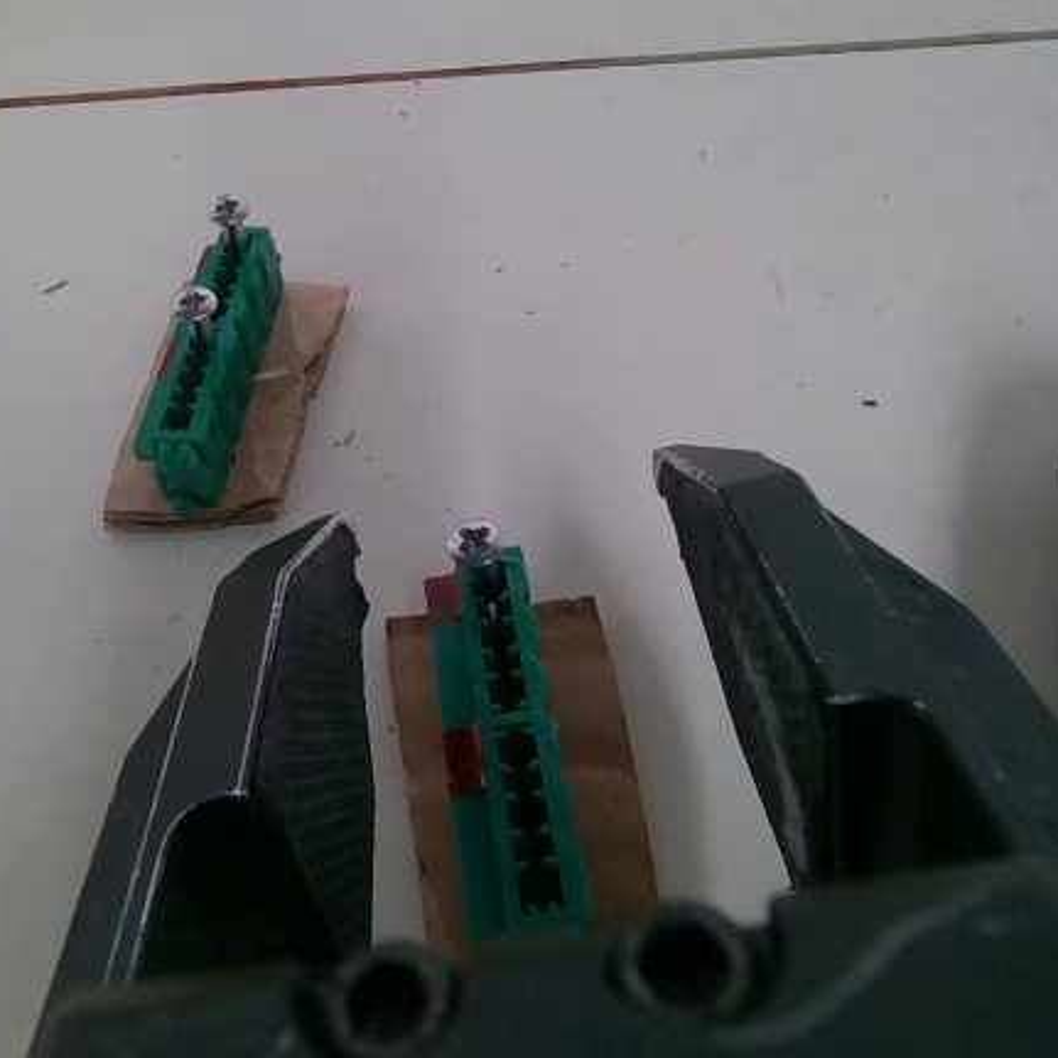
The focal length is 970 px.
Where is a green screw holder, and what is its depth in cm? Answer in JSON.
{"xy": [192, 420], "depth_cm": 12.3}
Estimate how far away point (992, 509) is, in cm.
12.6
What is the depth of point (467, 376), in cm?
13.9
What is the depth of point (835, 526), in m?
0.07
